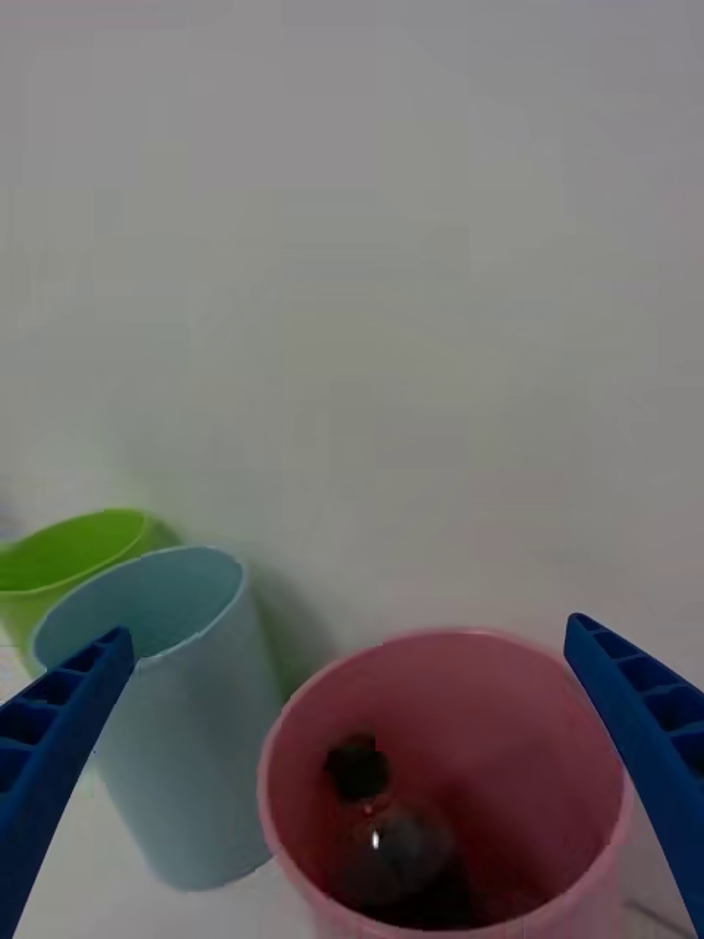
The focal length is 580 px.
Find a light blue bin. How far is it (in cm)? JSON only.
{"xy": [173, 706], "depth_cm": 38.6}
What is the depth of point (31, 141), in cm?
47.5
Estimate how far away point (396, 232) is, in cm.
29.4
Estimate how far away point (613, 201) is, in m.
0.229
